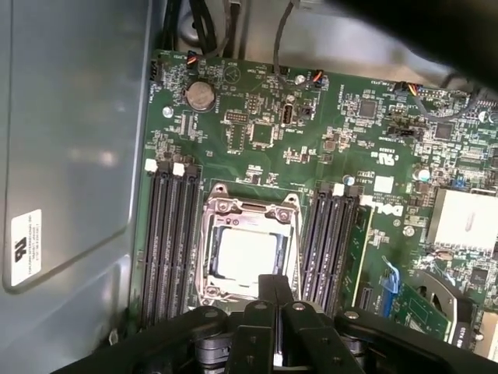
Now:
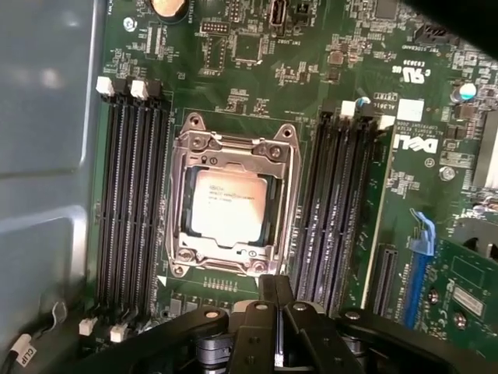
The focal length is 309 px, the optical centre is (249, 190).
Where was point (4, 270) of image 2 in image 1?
[84, 315]
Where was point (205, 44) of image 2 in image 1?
[228, 129]
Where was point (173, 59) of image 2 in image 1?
[203, 140]
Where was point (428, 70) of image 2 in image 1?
[397, 156]
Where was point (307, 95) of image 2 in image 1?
[307, 171]
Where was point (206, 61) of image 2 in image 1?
[229, 143]
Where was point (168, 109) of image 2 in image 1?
[198, 179]
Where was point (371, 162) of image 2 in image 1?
[354, 224]
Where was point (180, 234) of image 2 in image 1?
[209, 276]
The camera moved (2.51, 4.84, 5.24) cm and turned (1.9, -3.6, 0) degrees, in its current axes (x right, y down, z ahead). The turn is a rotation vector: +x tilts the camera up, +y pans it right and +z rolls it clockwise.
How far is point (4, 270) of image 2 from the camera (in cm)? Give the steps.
In image 1: (84, 315)
Lens distortion: small
Corrected for the turn = (84, 315) rotated by (-1.9, 3.6, 0) degrees = (106, 323)
Shift in x = 106 − 4 = 102 px
Pixels from centre = 106 − 249 = -143 px
Depth = (focal length × move right − pixels from centre × move ahead) ÷ shift = (309 × 2.51 − (-143) × 5.24) ÷ 102 = (775.59 − (-749.32)) ÷ 102 = 1524.91 ÷ 102 = 15.0 cm
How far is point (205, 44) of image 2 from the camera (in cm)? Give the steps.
In image 1: (228, 129)
Lens distortion: small
Corrected for the turn = (228, 129) rotated by (-1.9, 3.6, 0) degrees = (248, 140)
Shift in y = 140 − 44 = 96 px
Pixels from centre = 140 − 190 = -50 px
Depth = (focal length × move down − pixels from centre × move ahead) ÷ shift = (309 × 4.84 − (-50) × 5.24) ÷ 96 = (1495.56 − (-262)) ÷ 96 = 1757.56 ÷ 96 = 18.3 cm
